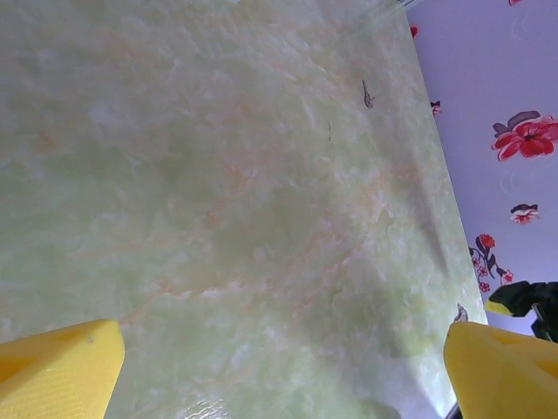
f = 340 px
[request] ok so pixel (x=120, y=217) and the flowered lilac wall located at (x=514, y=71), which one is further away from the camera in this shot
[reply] The flowered lilac wall located at (x=514, y=71)
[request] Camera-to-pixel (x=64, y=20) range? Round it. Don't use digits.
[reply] Twenty-three centimetres
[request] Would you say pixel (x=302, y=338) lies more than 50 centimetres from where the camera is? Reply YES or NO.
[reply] NO
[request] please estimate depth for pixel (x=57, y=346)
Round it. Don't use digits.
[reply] Seven centimetres
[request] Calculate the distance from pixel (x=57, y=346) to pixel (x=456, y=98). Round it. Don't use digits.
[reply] Seventy-eight centimetres
